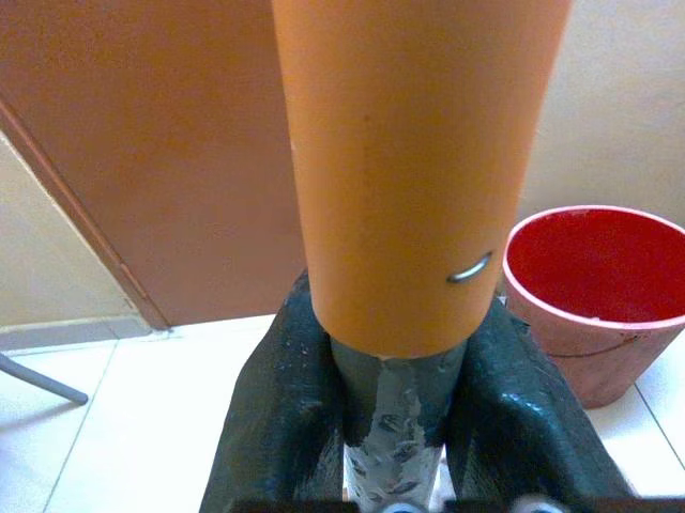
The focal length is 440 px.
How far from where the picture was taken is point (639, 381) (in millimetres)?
819

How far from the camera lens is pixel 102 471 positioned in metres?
0.846

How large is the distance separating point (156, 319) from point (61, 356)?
0.253m

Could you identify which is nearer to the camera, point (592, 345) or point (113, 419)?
point (592, 345)

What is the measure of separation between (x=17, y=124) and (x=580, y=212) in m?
0.973

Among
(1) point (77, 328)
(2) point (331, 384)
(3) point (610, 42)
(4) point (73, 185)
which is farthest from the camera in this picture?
(1) point (77, 328)

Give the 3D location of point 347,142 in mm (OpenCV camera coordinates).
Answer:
(0, -14, 54)

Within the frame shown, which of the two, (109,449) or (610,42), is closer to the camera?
(610,42)

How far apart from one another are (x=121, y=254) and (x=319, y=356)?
0.968 meters

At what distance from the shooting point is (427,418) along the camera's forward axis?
0.068 meters

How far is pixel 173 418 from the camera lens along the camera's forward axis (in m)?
0.904

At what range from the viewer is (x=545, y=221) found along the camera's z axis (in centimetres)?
77.5

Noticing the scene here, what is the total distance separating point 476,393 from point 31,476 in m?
1.104

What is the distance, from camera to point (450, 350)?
0.060m

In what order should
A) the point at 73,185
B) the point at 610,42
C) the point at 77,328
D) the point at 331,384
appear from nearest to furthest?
the point at 331,384
the point at 610,42
the point at 73,185
the point at 77,328

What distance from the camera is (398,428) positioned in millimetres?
68

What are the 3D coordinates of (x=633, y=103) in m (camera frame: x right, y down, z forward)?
(0.463, -0.249, 0.707)

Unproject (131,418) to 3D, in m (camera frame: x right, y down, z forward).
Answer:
(-0.459, 0.344, 0.914)

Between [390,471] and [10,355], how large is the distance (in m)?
1.323

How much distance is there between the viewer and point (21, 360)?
1055mm

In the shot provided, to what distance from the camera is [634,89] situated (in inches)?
27.18

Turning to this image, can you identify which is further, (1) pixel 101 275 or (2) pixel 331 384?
(1) pixel 101 275

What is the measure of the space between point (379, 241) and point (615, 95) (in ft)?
2.648
